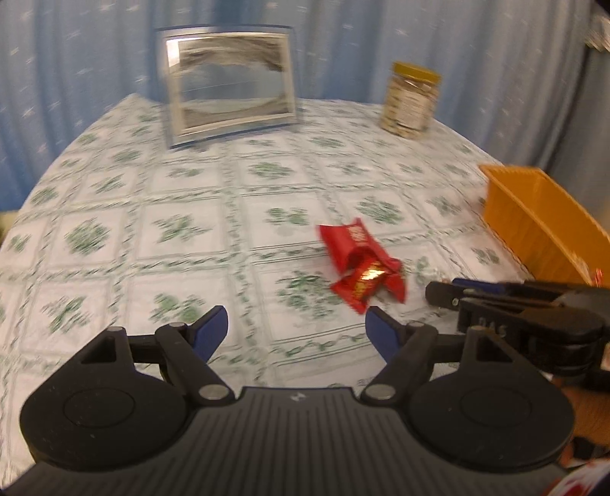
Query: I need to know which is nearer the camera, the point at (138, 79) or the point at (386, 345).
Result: The point at (386, 345)
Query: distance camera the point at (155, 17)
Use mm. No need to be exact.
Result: Approximately 421 millimeters
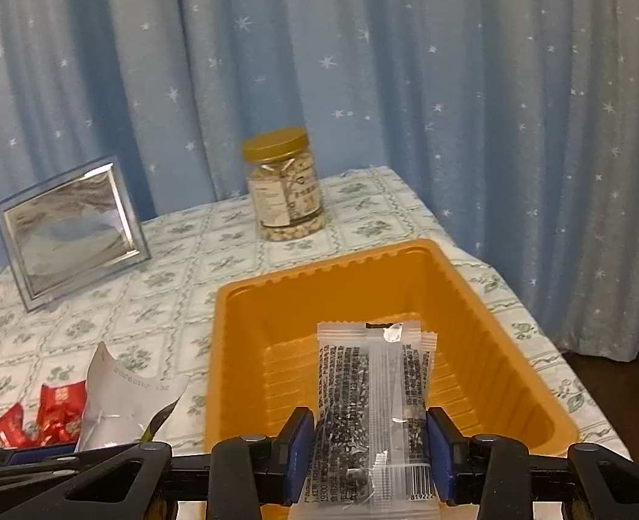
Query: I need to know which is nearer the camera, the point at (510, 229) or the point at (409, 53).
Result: The point at (409, 53)
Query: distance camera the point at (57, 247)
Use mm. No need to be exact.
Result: Approximately 612 millimeters
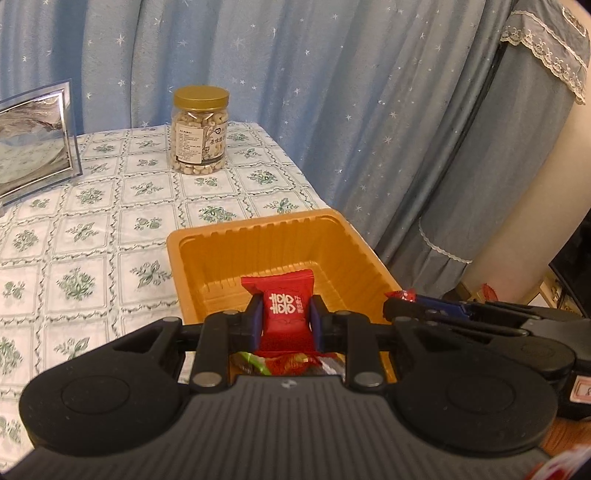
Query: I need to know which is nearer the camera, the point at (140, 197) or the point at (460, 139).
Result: The point at (140, 197)
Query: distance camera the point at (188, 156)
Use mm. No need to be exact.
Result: Approximately 432 millimeters
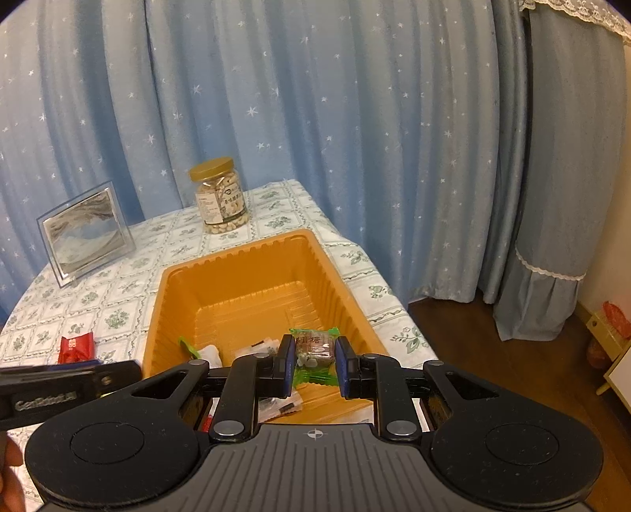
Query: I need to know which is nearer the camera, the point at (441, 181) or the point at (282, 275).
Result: The point at (282, 275)
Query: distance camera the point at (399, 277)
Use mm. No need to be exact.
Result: Approximately 1105 millimeters
